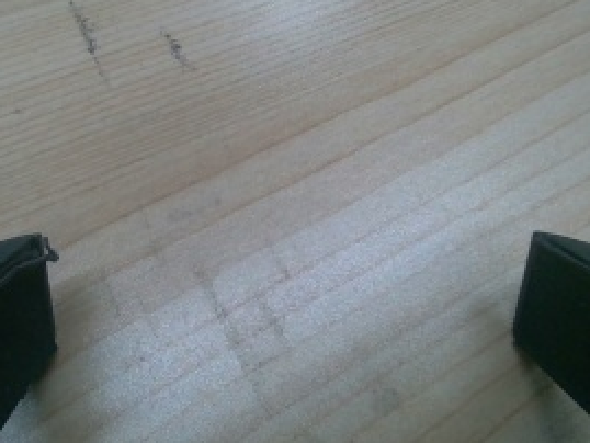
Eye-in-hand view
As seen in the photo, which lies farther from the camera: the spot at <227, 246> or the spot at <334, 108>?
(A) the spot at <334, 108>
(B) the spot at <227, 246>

A

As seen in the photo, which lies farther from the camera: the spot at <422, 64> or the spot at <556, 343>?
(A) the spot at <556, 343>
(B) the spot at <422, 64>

B

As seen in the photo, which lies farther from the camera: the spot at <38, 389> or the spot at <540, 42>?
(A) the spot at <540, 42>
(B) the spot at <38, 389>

A

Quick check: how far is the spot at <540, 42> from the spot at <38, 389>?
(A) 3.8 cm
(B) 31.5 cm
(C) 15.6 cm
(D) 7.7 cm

C

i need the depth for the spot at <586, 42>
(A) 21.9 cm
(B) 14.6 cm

B

